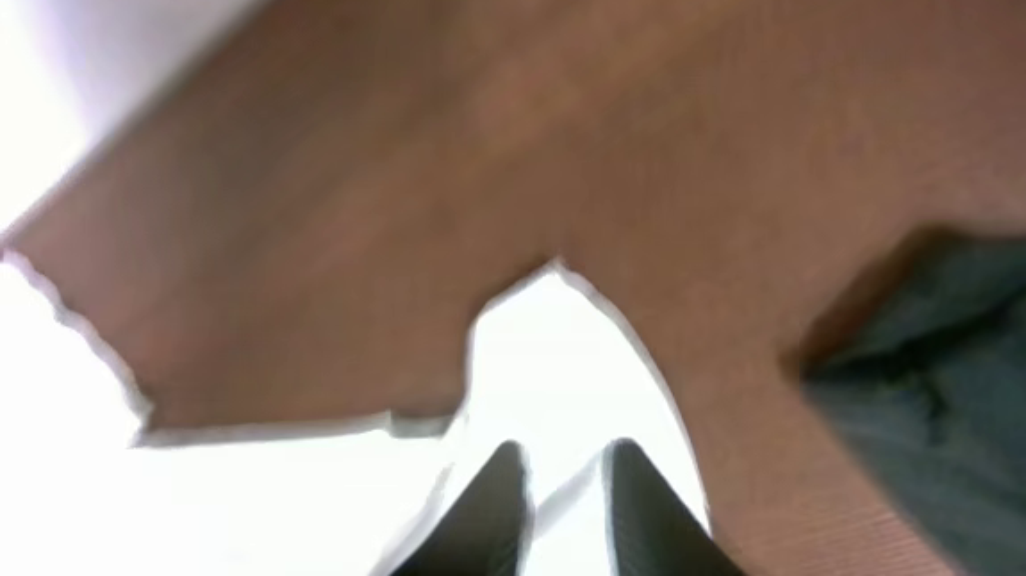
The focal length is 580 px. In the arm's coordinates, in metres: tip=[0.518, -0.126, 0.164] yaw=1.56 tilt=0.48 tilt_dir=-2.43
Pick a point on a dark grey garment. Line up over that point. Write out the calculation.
Dark grey garment: at (976, 394)
Where the gripper would land: (694, 306)
Offset right in the picture ≈ 0.104 m
Offset up in the picture ≈ -0.023 m
Picture right, in the arm's axes = (cos(yaw), sin(yaw)) = (cos(1.56), sin(1.56)) = (0.011, 1.000)
Picture up, in the arm's axes = (-sin(yaw), cos(yaw)) = (-1.000, 0.011)
Move = offset right × picture right + offset up × picture up = 0.104 × (0.011, 1.000) + (-0.023) × (-1.000, 0.011) = (0.024, 0.104) m
New position = tip + move = (0.518, -0.126) + (0.024, 0.104) = (0.542, -0.022) m
Distance to move = √(0.024² + 0.104²) = 0.107 m
Already lined up (within 0.02 m)? 0.107 ≥ 0.02, so no
